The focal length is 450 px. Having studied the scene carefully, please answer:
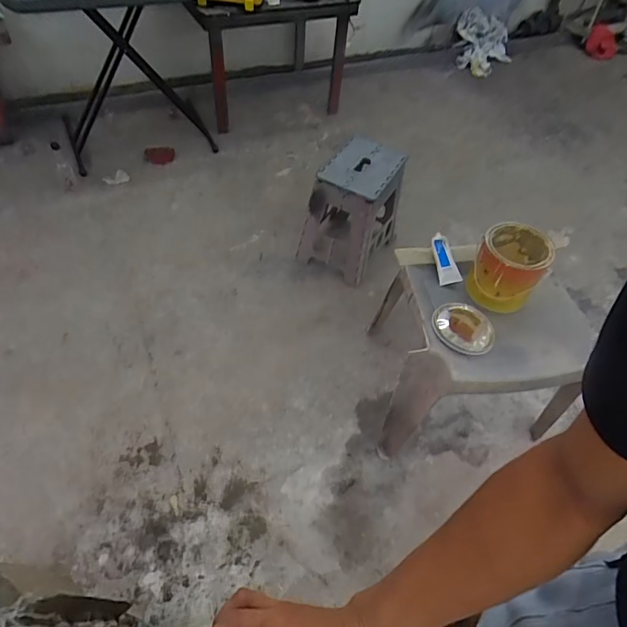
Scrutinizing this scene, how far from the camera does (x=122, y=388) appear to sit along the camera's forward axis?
1413 millimetres

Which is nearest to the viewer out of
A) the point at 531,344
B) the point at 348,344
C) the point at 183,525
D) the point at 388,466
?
the point at 531,344

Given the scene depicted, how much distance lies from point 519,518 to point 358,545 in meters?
0.910

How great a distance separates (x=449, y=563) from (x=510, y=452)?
3.395 ft

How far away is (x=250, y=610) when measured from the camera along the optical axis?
38.3cm

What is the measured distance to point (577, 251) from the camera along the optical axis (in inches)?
76.43

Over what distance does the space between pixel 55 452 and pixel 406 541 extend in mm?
1030

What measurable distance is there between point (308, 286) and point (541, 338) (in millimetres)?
867

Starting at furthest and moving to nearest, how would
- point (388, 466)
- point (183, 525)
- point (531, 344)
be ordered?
point (388, 466)
point (183, 525)
point (531, 344)

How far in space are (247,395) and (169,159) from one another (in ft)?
4.393

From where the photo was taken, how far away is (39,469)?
1.296 metres

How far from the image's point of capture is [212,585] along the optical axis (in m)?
1.092

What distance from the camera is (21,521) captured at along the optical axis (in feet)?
3.742

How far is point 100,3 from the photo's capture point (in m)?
1.786

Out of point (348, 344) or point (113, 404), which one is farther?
point (348, 344)

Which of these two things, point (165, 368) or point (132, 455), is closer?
point (132, 455)

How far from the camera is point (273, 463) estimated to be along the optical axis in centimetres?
129.9

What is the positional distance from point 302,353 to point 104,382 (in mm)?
624

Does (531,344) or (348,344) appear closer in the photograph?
(531,344)

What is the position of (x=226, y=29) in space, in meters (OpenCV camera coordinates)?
(-0.395, -1.292, 2.059)

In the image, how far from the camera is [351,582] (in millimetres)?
1120

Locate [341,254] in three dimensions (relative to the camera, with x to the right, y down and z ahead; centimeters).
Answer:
(10.8, -22.2, 171.2)

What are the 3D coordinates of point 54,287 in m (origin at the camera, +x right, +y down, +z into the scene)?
(-0.843, -0.086, 1.471)
